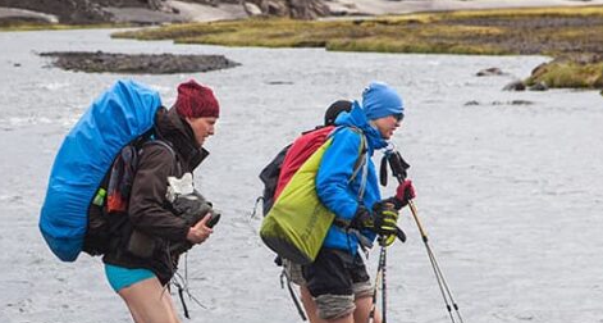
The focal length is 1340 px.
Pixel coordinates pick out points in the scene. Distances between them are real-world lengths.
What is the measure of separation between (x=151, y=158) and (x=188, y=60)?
6502cm

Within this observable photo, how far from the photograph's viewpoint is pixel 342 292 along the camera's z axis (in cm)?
1124

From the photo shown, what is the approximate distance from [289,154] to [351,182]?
2.25 feet

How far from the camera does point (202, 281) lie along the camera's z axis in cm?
1763

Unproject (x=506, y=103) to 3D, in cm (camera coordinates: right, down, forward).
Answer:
(727, -207, 4846)

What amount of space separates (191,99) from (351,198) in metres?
1.87

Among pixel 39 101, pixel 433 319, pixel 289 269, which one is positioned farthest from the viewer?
pixel 39 101

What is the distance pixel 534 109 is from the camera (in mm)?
45857

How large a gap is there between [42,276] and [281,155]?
264 inches

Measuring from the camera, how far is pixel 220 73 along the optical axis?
66.7 metres

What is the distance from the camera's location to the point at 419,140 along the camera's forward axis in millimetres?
36567

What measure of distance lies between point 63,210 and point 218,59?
221ft

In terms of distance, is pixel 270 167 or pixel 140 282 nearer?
pixel 140 282

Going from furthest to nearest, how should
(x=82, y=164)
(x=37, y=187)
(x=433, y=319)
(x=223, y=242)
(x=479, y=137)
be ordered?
(x=479, y=137) > (x=37, y=187) > (x=223, y=242) > (x=433, y=319) > (x=82, y=164)

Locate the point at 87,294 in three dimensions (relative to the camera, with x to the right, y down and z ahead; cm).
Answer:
(-271, 168, 1676)

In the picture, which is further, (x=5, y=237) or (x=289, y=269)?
(x=5, y=237)

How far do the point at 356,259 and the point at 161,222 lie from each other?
238 centimetres

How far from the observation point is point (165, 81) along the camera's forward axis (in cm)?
5992

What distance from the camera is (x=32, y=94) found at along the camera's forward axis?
2052 inches

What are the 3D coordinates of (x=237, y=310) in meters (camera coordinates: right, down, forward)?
(-0.75, 1.76, 15.71)

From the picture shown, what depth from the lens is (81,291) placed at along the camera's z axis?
55.5 feet

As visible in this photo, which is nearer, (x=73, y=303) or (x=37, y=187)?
(x=73, y=303)

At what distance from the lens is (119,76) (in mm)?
62736
